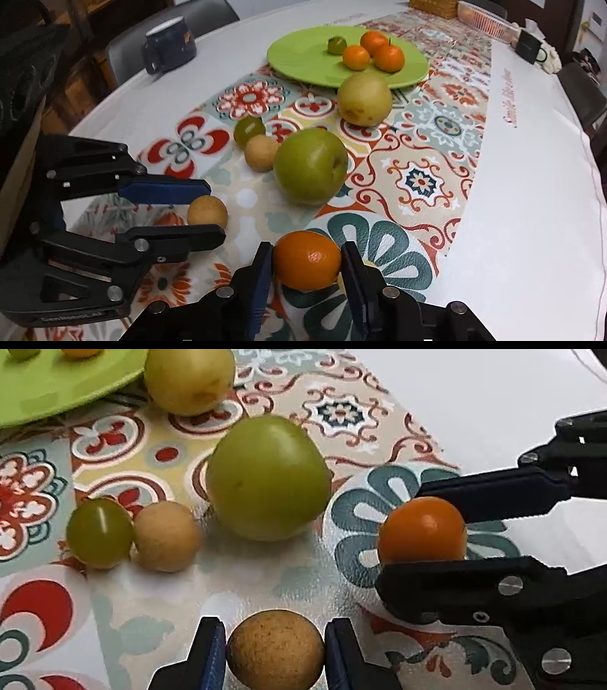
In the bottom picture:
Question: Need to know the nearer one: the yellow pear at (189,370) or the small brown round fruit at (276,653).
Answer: small brown round fruit

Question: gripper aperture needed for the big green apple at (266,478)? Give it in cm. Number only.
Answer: 5

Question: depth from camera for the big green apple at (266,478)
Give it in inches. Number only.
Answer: 6

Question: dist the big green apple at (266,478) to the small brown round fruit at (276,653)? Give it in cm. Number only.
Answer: 7

